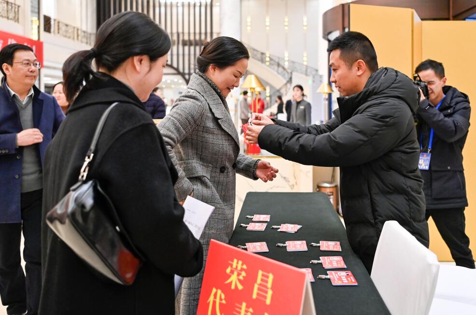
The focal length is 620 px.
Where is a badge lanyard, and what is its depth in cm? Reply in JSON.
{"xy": [430, 131], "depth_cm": 339.3}
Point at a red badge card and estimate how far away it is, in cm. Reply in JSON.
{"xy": [342, 278], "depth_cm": 203.9}
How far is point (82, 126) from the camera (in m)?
1.735
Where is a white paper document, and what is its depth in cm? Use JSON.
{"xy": [194, 223], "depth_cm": 201.5}
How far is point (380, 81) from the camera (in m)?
2.313
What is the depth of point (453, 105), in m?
3.348
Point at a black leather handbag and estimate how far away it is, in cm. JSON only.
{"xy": [95, 225], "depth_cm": 165.5}
